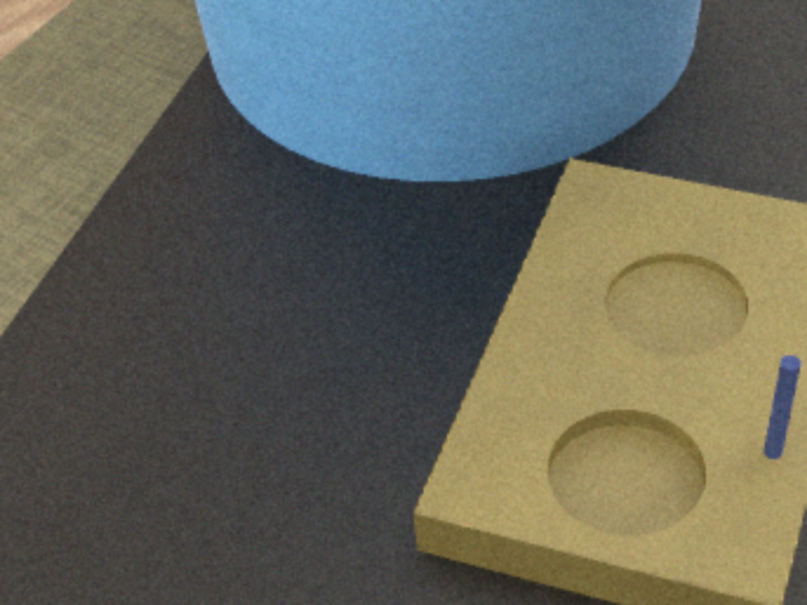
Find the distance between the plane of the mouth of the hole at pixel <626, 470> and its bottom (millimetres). 6 mm
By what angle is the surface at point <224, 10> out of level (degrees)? 88°
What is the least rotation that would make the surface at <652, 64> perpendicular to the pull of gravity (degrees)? 87°
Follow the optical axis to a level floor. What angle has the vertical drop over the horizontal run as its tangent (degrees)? 46°
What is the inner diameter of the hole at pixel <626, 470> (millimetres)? 38 mm
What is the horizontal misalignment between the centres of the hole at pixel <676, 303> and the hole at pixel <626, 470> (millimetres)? 57 mm
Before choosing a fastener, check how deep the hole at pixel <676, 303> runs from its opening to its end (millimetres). 3 mm
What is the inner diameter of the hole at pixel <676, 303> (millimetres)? 37 mm
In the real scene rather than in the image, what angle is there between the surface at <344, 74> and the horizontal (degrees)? 88°
